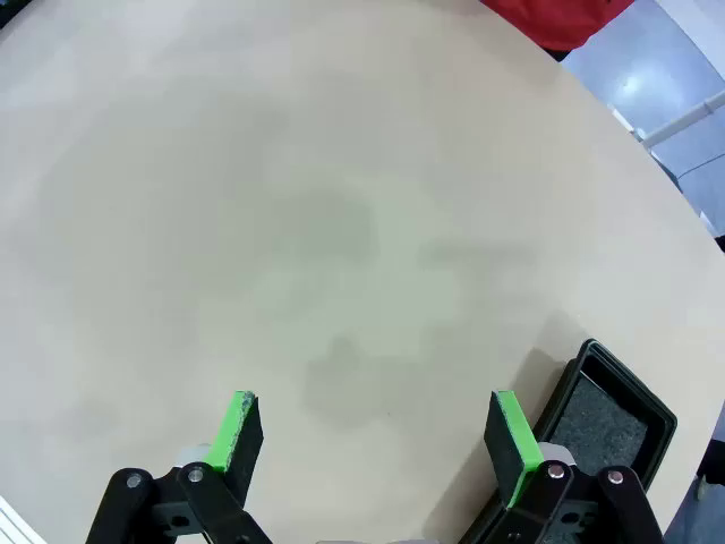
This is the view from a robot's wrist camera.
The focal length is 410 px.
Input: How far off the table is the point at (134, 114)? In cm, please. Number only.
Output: 0.0
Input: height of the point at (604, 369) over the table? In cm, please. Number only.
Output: 2.3
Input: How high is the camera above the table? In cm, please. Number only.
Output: 25.2
